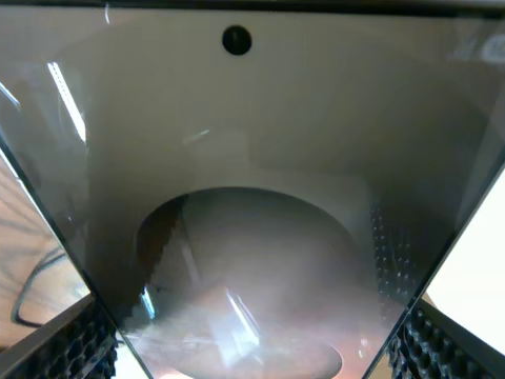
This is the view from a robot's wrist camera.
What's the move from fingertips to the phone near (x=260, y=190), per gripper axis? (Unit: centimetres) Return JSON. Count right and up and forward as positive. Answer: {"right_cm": 0.1, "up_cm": 4.1, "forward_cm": -0.6}
